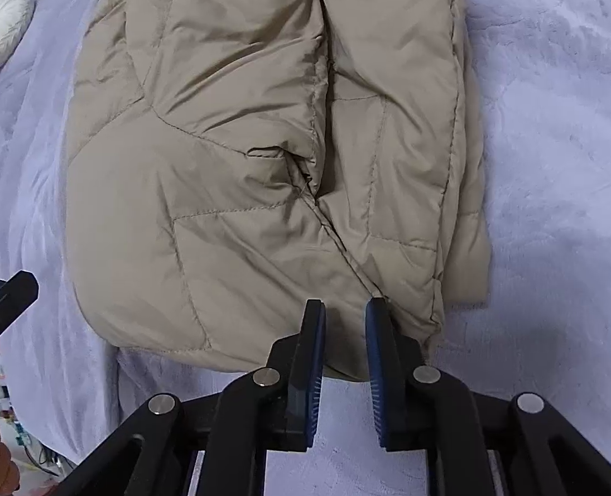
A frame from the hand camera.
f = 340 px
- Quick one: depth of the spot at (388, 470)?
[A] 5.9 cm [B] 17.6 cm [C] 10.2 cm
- [B]
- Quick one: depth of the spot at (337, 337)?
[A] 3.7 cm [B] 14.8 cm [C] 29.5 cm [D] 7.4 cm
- [B]
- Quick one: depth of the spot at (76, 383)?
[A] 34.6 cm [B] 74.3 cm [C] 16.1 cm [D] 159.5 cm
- [A]
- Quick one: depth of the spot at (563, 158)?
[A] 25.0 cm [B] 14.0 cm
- [B]
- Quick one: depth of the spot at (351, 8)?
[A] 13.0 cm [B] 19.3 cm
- [A]
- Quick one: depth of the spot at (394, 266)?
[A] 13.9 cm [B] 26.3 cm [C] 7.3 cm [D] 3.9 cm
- [A]
